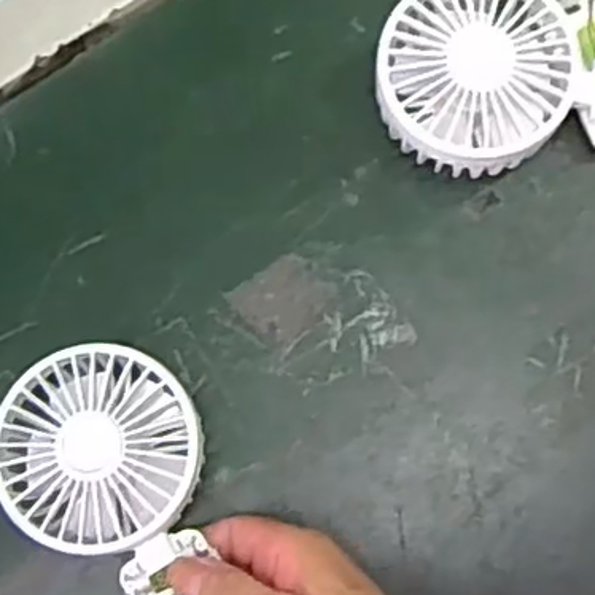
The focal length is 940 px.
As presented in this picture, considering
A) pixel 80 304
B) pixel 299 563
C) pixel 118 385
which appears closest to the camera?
pixel 299 563

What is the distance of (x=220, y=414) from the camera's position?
43.5cm

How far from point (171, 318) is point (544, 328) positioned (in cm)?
17.6

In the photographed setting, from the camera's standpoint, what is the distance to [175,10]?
0.486m

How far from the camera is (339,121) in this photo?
18.40 inches

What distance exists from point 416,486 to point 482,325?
8.2 centimetres

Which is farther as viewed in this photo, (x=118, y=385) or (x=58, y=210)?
(x=58, y=210)

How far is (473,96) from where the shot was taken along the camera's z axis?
42.3cm

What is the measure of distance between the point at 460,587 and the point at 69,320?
21.9 centimetres

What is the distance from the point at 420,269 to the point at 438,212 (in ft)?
0.097

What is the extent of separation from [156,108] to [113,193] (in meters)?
0.048

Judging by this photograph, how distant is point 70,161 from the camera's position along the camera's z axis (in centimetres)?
46.9

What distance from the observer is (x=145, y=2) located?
1.578ft

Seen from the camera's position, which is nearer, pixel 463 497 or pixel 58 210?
pixel 463 497

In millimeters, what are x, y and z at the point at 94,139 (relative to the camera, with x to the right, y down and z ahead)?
(-100, -77, 472)

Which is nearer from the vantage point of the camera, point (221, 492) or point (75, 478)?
point (75, 478)

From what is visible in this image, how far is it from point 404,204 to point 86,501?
20.4 cm

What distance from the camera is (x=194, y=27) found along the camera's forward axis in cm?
48.4

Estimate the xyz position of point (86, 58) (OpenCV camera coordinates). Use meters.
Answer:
(-0.104, -0.118, 0.480)

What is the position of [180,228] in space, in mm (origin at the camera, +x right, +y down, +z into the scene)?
(-57, -33, 460)

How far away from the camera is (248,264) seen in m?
0.451

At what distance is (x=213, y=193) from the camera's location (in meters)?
0.463

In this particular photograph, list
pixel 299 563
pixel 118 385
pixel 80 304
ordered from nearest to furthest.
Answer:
pixel 299 563 → pixel 118 385 → pixel 80 304
